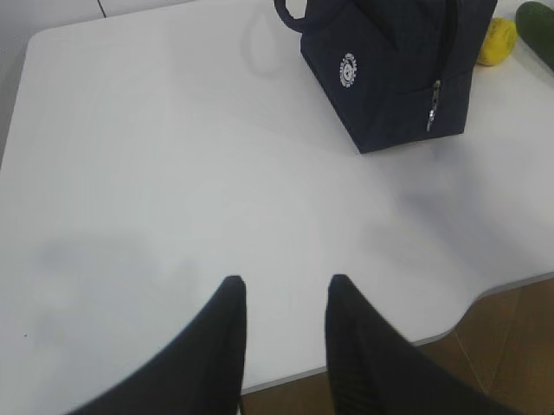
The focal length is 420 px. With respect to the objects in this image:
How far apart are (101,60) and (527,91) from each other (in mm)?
551

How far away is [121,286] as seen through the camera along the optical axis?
39.0 centimetres

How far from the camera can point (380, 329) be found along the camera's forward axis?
0.088m

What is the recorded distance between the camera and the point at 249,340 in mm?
350

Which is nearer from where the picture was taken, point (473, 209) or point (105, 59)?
point (473, 209)

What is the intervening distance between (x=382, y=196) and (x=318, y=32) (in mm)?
216

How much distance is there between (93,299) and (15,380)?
0.083 m

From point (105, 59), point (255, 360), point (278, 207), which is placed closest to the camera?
point (255, 360)

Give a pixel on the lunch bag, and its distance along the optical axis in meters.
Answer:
[395,70], 0.383 meters

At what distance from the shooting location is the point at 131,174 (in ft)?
1.548

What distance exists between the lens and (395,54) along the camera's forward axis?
37.5cm

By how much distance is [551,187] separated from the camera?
16.18 inches

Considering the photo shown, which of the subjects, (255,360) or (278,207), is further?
(278,207)

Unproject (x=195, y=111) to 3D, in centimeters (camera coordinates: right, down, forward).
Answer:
(-10.1, -10.0, 52.4)

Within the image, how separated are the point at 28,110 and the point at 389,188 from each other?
1.517ft

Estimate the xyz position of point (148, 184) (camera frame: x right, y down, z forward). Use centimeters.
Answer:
(-13.9, -1.0, 46.1)

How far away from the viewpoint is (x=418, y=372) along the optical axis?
0.239 feet

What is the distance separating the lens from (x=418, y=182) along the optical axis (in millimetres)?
429
